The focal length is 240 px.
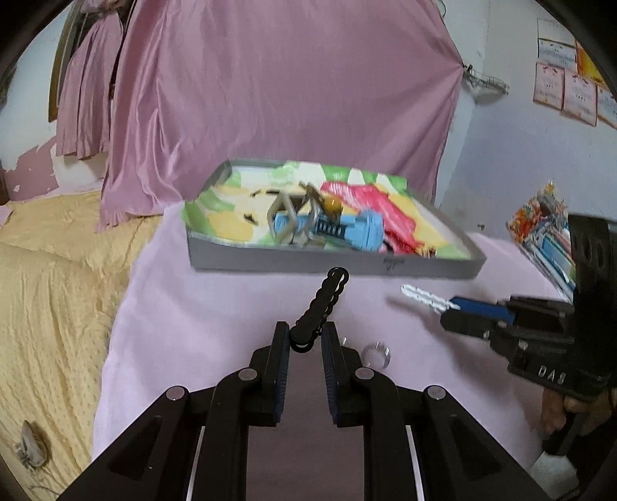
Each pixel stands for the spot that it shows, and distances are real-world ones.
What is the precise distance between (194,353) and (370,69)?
1.14 meters

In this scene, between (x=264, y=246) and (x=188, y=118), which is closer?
(x=264, y=246)

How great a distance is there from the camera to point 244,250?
18.2 cm

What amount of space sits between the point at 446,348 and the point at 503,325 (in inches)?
2.69

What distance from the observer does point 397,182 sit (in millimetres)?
419

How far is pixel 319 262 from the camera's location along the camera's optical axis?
0.20m

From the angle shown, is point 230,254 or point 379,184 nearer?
point 230,254

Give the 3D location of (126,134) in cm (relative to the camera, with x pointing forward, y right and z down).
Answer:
(61.1, -69.2, -52.2)

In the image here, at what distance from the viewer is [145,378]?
4.34 inches

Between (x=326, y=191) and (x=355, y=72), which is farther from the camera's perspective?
(x=355, y=72)

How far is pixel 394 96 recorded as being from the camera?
0.81 m

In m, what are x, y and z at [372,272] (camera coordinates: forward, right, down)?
(0.220, 0.064, 0.004)

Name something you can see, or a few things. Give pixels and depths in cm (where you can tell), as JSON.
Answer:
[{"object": "yellow bedspread", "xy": [58, 289]}, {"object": "grey tray", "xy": [302, 261], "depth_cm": 19.8}, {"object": "white clip", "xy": [424, 297], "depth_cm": 16.6}, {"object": "black beaded hair clip", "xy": [322, 305], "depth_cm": 13.2}, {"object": "colourful packet", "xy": [538, 221]}]

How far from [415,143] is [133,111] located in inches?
49.18

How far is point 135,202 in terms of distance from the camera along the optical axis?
62.4cm

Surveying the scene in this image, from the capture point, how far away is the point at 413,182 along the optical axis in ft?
3.61

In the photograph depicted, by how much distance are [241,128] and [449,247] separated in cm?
84.0

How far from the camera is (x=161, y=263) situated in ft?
0.62
